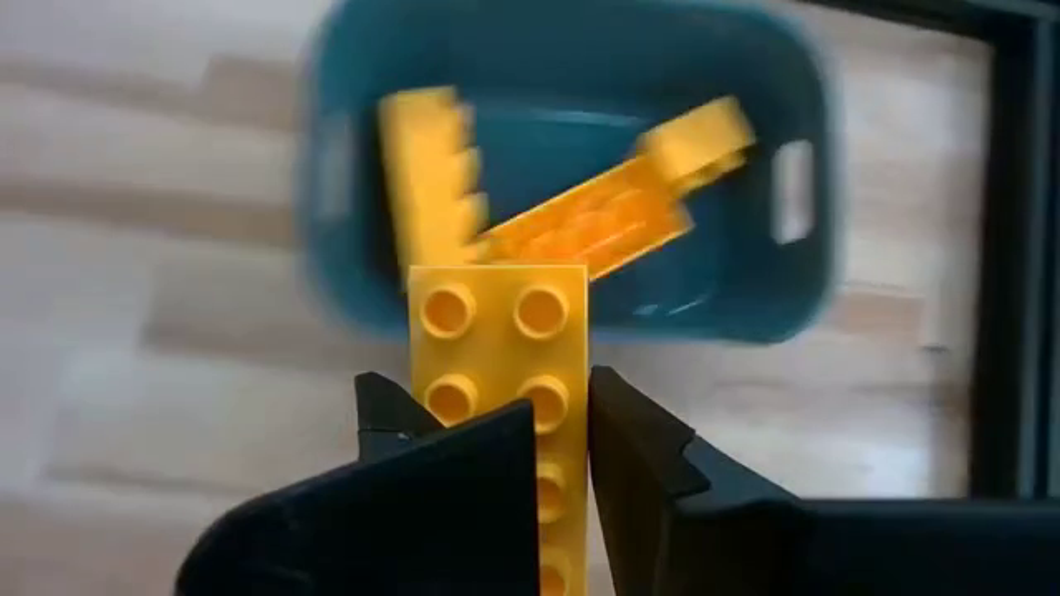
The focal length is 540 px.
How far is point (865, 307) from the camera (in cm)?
22.9
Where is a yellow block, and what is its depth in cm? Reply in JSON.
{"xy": [616, 216], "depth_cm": 18.3}
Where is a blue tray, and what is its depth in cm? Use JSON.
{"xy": [575, 72], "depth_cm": 19.5}
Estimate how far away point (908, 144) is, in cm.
23.6
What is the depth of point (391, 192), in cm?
19.1
